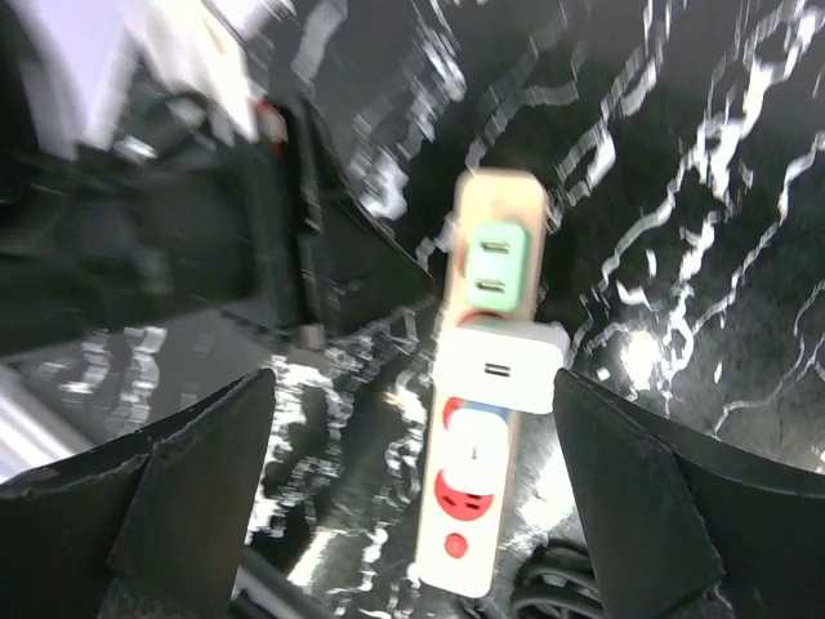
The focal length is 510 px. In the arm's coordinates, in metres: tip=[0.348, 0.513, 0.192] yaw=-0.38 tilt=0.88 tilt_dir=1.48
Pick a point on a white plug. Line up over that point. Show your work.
White plug: pixel (494, 361)
Spot straight below the gripper: (474, 351)
Offset right in the image ≈ 0.008 m
Offset up in the image ≈ -0.004 m
Image right, in the arm's axes = (cos(yaw), sin(yaw)) = (cos(-0.38), sin(-0.38)) = (0.929, -0.371)
Image up, in the arm's axes = (-sin(yaw), cos(yaw)) = (0.371, 0.929)
Move = offset right × image right + offset up × image up = 0.008 × (0.929, -0.371) + (-0.004) × (0.371, 0.929) = (0.006, -0.007) m
New position = tip + move = (0.348, 0.513) + (0.006, -0.007) = (0.354, 0.506) m
Length of the move = √(0.006² + (-0.007)²) = 0.009 m
Lined up already (within 0.02 m)? 0.009 < 0.02, so yes
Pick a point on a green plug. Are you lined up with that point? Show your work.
Green plug: pixel (496, 254)
Spot straight below the gripper: (474, 351)
Offset right in the image ≈ 0.009 m
Offset up in the image ≈ 0.043 m
Image right, in the arm's axes = (cos(yaw), sin(yaw)) = (cos(-0.38), sin(-0.38)) = (0.929, -0.371)
Image up, in the arm's axes = (-sin(yaw), cos(yaw)) = (0.371, 0.929)
Move = offset right × image right + offset up × image up = 0.009 × (0.929, -0.371) + 0.043 × (0.371, 0.929) = (0.024, 0.037) m
New position = tip + move = (0.348, 0.513) + (0.024, 0.037) = (0.372, 0.550) m
Length of the move = √(0.024² + 0.037²) = 0.044 m
Lined up (within 0.02 m)? 0.044 ≥ 0.02, so no
